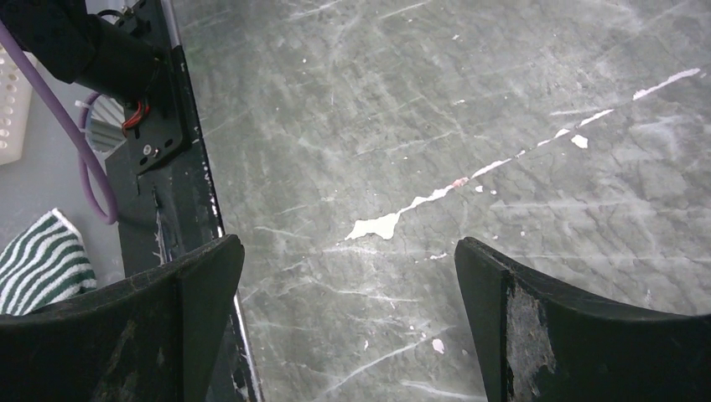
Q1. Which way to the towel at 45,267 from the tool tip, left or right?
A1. left

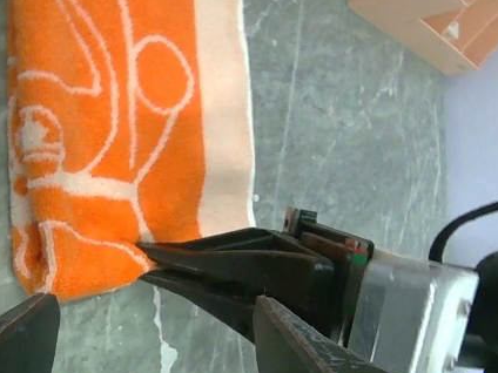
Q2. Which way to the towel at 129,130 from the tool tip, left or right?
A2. left

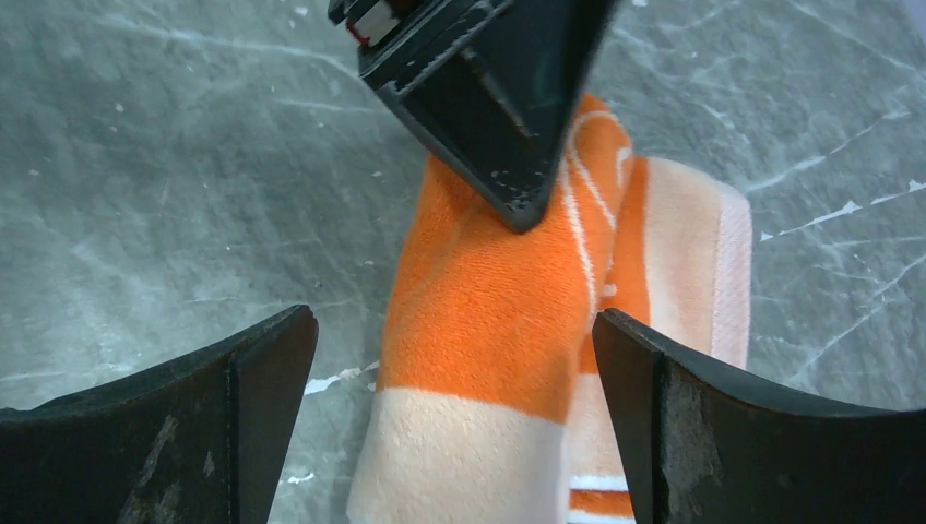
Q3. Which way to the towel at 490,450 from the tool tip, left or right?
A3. right

